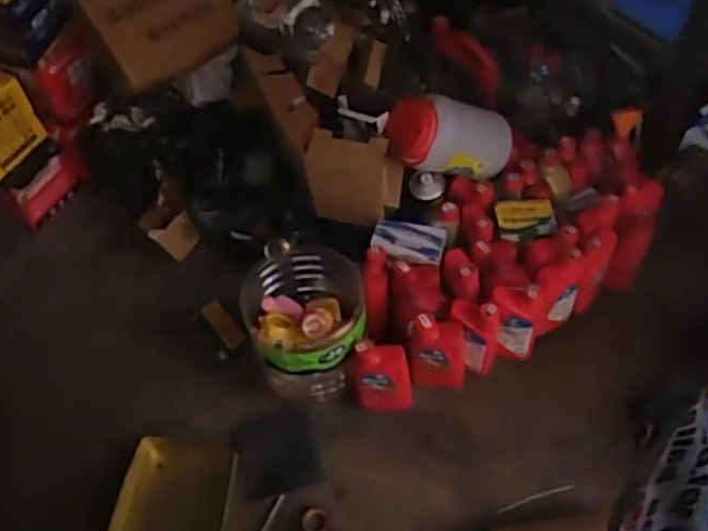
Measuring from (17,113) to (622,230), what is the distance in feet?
5.849

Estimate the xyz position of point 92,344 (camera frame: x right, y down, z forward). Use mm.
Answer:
(-792, 238, 2139)

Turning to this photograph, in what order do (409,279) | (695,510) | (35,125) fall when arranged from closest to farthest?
(695,510) → (409,279) → (35,125)

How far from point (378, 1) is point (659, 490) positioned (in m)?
2.173

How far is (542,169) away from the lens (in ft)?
6.235

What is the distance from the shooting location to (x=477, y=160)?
73.70 inches

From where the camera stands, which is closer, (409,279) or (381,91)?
(409,279)

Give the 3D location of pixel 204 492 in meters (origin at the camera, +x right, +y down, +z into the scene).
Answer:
(-0.334, 0.507, 1.602)

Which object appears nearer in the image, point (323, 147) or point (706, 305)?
point (323, 147)

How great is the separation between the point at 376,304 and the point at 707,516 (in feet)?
4.443

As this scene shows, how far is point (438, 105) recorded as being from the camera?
1807mm

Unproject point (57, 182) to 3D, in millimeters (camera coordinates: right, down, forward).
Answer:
(-956, -269, 2257)

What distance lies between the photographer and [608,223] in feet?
5.924

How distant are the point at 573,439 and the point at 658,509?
1393 mm

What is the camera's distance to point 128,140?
209.4 centimetres

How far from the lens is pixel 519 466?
1.646 metres

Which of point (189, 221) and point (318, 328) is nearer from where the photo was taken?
point (318, 328)

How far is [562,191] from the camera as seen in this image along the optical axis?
1943 mm

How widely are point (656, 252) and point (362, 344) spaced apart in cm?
89.3

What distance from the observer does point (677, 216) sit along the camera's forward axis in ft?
6.323

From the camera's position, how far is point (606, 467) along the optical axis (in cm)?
163.5

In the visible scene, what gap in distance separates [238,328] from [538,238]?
30.54 inches

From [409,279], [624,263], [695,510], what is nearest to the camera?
[695,510]
